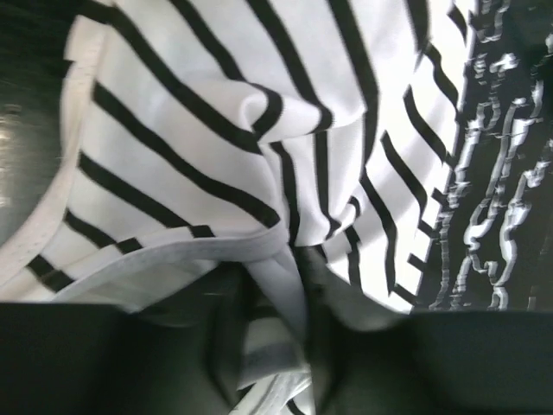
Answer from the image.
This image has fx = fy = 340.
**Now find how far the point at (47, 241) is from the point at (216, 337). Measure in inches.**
About 3.3 inches

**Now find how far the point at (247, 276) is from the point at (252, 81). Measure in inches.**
About 2.7 inches

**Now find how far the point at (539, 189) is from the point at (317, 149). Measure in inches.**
About 8.7 inches

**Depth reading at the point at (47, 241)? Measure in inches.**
About 4.6 inches

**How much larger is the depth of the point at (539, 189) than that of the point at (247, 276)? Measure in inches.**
About 5.5 inches

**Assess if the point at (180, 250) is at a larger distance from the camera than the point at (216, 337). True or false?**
True

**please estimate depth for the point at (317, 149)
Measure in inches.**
About 5.3 inches

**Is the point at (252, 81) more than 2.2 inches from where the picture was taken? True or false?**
True

